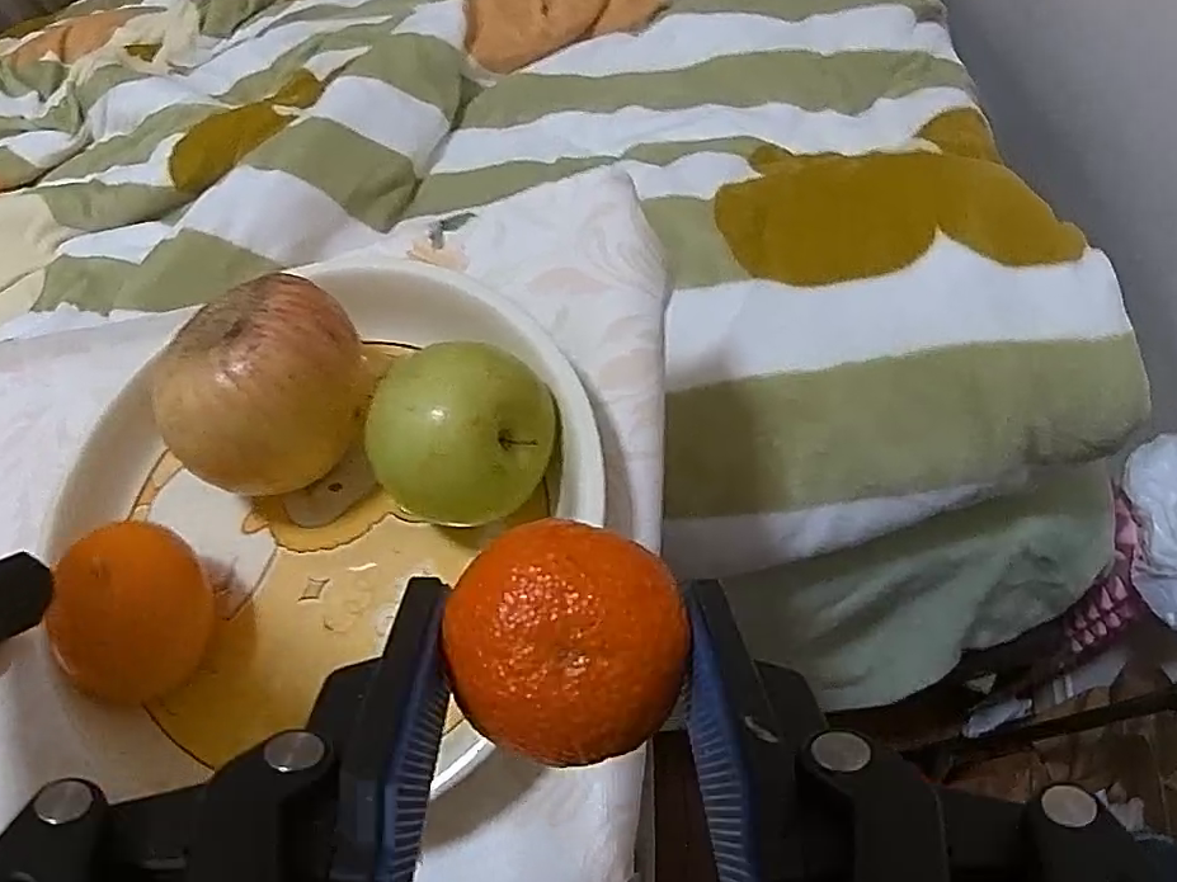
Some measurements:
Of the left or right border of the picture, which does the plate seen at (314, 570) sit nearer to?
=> Left
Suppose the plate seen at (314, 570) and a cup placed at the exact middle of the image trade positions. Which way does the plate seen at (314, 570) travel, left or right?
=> Right
